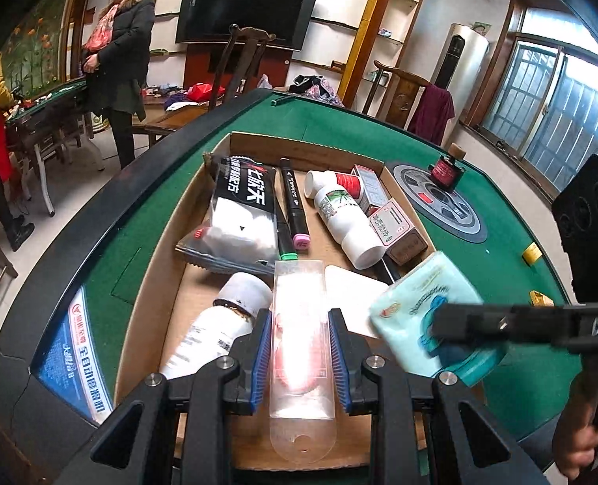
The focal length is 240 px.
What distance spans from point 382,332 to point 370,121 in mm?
688

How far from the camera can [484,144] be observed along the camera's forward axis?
1400mm

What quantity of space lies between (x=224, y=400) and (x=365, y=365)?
0.161 feet

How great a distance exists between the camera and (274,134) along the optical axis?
14.91 inches

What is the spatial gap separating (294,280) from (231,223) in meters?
0.053

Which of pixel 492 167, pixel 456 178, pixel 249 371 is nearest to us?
pixel 249 371

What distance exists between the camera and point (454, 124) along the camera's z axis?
5.442 ft

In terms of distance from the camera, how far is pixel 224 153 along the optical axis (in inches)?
9.98

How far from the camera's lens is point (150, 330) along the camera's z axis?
0.106 m

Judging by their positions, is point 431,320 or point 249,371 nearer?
point 249,371

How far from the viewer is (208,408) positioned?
0.053m

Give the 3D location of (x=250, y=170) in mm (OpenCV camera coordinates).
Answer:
(-39, -58, 187)

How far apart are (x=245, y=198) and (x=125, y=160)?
151.1 cm

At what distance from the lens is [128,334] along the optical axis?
0.280ft

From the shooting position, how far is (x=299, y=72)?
1.876 m

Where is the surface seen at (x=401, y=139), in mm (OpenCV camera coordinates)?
(290, -297, 603)

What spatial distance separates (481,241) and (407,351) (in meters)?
0.315

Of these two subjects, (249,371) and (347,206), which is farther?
(347,206)

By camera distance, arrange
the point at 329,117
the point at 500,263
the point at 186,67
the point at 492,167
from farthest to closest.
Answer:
the point at 186,67
the point at 492,167
the point at 329,117
the point at 500,263

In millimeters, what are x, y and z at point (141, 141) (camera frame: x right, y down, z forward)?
(-1383, -904, 1677)

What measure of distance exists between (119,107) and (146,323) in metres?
1.409

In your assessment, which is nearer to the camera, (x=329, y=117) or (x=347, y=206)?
(x=347, y=206)

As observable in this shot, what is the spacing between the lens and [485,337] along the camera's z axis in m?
0.086
